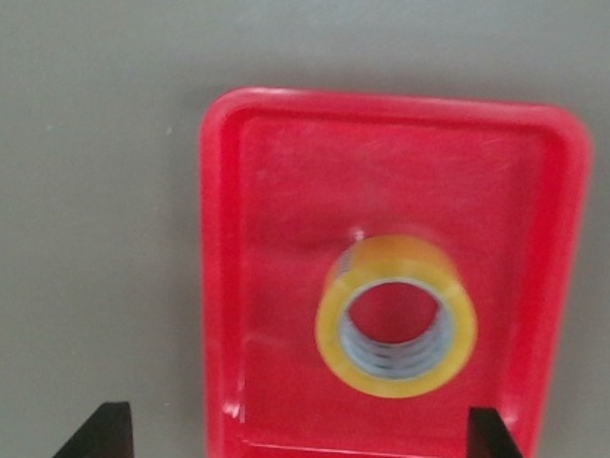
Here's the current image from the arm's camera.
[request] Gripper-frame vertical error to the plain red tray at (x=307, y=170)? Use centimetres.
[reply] The gripper's vertical error to the plain red tray at (x=307, y=170), expressed in its own frame, is 6.1 cm up.
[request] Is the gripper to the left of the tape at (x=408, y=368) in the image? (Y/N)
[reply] Y
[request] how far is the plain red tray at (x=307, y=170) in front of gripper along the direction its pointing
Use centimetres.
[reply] The approach-axis offset between the TCP and the plain red tray at (x=307, y=170) is 26.6 cm.
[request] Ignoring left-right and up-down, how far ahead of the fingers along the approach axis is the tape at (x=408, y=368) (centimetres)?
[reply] Measured along the approach axis, the fingertips are short of the tape at (x=408, y=368) by 25.2 cm.
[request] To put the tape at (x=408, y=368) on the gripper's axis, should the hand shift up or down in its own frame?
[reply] To aim directly at the tape at (x=408, y=368), the end effector must shift, in its own frame, down.
